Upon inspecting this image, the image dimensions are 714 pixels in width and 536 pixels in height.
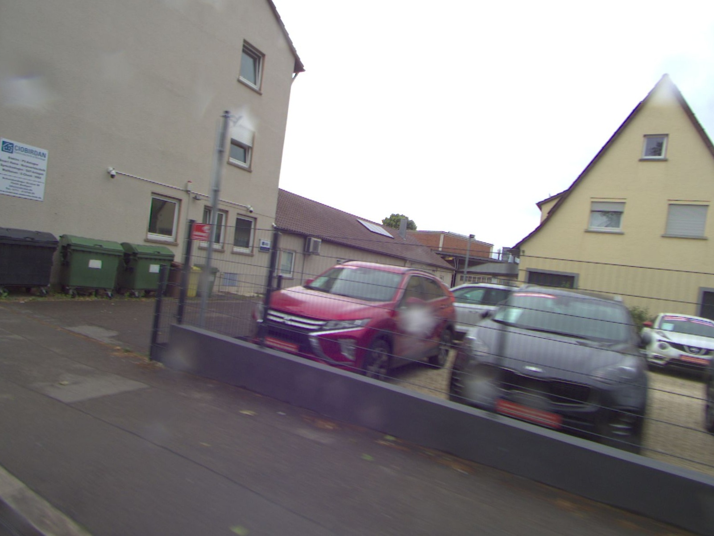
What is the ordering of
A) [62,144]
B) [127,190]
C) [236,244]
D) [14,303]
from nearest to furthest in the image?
[14,303]
[62,144]
[127,190]
[236,244]

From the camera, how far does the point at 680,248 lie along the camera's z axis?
1719cm

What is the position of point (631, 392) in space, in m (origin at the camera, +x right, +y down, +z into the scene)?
(2.01, 0.88, 3.31)

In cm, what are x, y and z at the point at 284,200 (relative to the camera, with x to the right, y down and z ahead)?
(-442, -389, 2641)

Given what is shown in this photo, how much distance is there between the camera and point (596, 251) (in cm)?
1851

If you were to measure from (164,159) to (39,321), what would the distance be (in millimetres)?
7147

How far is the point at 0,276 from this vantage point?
906 centimetres

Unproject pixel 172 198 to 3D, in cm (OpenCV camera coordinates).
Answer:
(-589, -213, 1380)

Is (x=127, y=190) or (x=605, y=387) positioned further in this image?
(x=127, y=190)

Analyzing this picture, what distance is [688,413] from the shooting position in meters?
7.20

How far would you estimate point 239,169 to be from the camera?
52.8ft

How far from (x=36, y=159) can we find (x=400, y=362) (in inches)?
395

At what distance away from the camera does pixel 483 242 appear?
208 ft

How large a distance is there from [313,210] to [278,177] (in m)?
11.2

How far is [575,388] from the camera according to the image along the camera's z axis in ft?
12.6

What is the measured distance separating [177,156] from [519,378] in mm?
12736

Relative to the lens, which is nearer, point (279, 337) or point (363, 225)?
point (279, 337)

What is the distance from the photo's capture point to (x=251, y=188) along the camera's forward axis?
16.8 metres

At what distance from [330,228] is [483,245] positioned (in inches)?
1635

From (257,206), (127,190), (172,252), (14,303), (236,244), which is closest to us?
(14,303)

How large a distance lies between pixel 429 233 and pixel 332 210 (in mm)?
31843

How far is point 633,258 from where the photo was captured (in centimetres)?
1786

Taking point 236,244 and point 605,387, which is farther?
point 236,244
